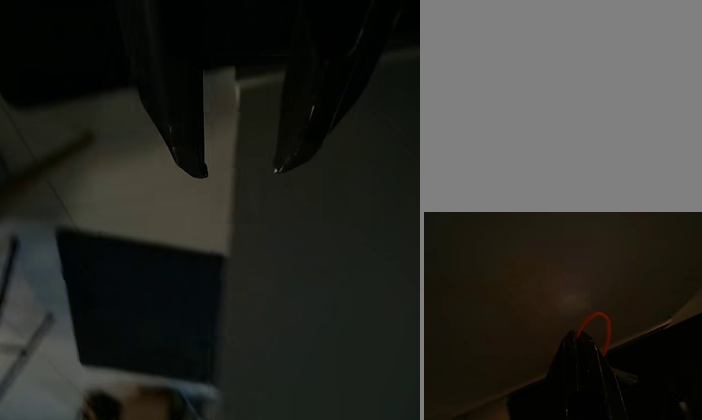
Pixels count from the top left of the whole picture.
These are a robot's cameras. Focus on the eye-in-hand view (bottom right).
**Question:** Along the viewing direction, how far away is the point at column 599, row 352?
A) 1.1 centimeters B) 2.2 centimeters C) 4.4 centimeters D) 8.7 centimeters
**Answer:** D)

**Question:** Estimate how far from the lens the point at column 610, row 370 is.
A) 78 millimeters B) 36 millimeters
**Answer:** A)

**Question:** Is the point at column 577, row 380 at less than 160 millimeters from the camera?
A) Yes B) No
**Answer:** A)

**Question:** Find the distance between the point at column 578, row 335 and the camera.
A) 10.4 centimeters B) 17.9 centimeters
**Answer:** A)

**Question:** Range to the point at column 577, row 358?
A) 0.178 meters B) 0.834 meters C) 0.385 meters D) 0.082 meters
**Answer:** D)

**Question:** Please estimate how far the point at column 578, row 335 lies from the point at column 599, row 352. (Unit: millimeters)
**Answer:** 20 millimeters.

